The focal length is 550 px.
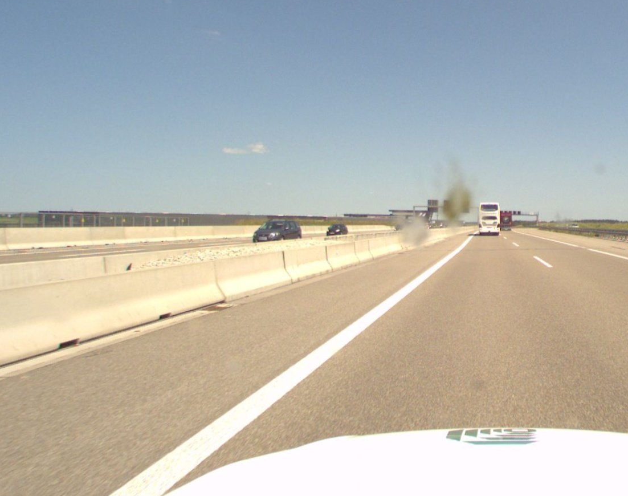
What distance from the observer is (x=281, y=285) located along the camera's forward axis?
47.9ft

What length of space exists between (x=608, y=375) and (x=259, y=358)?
3.96 m

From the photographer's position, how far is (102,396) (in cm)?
582

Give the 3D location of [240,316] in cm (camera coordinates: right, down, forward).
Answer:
(-109, 113, 1022)

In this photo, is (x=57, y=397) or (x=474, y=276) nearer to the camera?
(x=57, y=397)

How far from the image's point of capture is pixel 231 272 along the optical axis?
12.7 meters

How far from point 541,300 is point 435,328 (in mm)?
3412

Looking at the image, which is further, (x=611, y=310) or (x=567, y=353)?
(x=611, y=310)

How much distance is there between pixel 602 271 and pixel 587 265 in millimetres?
2304

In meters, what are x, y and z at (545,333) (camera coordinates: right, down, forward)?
(3.12, 1.19, 7.07)

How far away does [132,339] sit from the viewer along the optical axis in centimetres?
875

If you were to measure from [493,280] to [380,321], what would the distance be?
6.43 m

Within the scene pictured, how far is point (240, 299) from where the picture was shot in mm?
12604

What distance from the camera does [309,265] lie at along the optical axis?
16993mm

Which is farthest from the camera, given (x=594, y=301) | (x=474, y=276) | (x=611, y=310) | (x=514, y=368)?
(x=474, y=276)

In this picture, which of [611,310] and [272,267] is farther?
[272,267]

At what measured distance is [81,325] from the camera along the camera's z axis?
28.2 feet

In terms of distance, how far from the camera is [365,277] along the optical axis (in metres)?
16.4

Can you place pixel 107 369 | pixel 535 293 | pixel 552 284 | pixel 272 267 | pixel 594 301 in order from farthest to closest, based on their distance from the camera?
1. pixel 272 267
2. pixel 552 284
3. pixel 535 293
4. pixel 594 301
5. pixel 107 369

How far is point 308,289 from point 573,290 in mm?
6287

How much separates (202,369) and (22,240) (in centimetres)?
3277

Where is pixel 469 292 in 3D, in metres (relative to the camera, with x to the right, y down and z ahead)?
(3.42, 1.01, 11.86)

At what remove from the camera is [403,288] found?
43.3 feet
